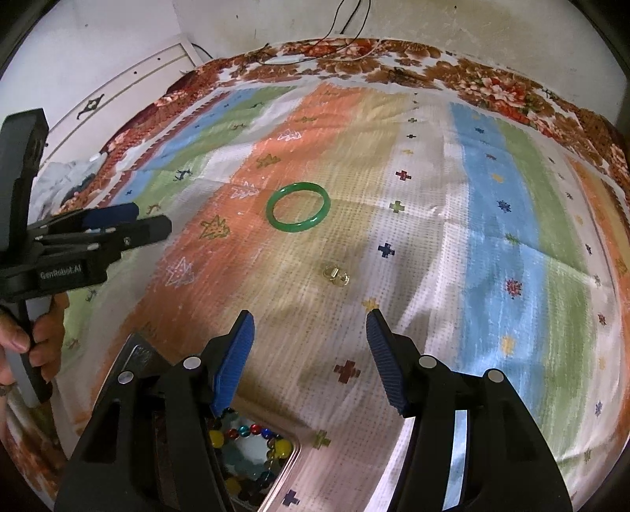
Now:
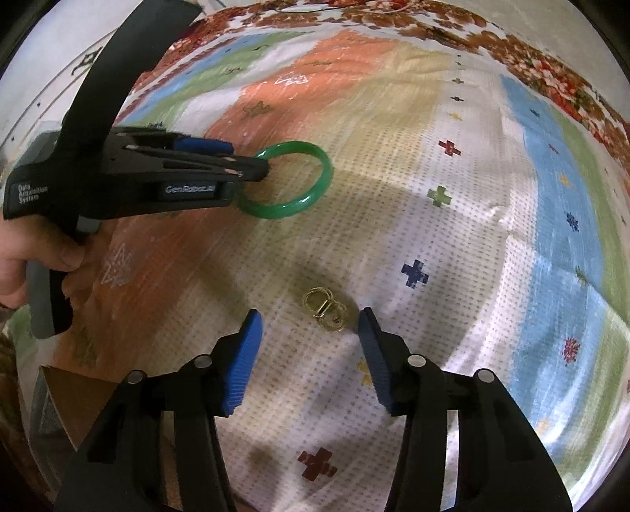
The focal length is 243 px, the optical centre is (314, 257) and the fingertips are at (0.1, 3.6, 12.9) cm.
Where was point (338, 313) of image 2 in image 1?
[344, 276]
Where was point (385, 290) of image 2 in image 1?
[370, 259]
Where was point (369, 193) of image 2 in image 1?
[353, 211]
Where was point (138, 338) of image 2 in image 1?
[207, 316]
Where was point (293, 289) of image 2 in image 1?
[316, 268]
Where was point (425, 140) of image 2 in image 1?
[385, 174]
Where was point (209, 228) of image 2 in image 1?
[253, 242]
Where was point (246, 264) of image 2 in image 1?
[284, 259]
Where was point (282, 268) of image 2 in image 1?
[307, 258]
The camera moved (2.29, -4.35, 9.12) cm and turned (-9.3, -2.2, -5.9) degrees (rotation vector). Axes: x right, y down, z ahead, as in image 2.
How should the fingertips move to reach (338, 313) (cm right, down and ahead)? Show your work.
Same point in image 1: (344, 276)
Lens distortion: small
Corrected for the turn = (344, 276) rotated by (9.3, 2.2, 5.9) degrees = (353, 240)
Disparity in y = 240 − 313 = -73 px
Pixels from centre = 240 − 257 = -17 px
Depth = (focal length × move down − pixels from centre × move ahead) / disparity = (243 × (-4.35) − (-17) × 9.12) / (-73) = (-1057.05 − (-155.04)) / (-73) = -902.01 / (-73) = 12.4 cm
Right of the camera = (x − centre x) × depth / focal length = (338 − 314) × 12.4 / 243 = 1.2 cm
Down from the camera = (y − centre y) × depth / focal length = (313 − 257) × 12.4 / 243 = 2.9 cm
From the fingertips = (right, down, depth) − fingertips = (1.2, 2.9, 12.4) − (0.1, 3.6, 12.9) = (1.1, -0.7, -0.5) cm
Between the fingers? yes
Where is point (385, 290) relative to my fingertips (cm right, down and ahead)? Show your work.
Same point in image 1: (370, 259)
Lens distortion: small
Corrected for the turn = (370, 259) rotated by (9.3, 2.2, 5.9) degrees = (382, 226)
Disparity in y = 226 − 290 = -64 px
Pixels from centre = 226 − 257 = -31 px
Depth = (focal length × move down − pixels from centre × move ahead) / disparity = (243 × (-4.35) − (-31) × 9.12) / (-64) = (-1057.05 − (-282.72)) / (-64) = -774.33 / (-64) = 12.1 cm
Right of the camera ≈ 3.7 cm
Down from the camera ≈ 1.7 cm
From the fingertips = (right, down, depth) − fingertips = (3.7, 1.7, 12.1) − (0.1, 3.6, 12.9) = (3.6, -1.9, -0.8) cm
Between the fingers? no
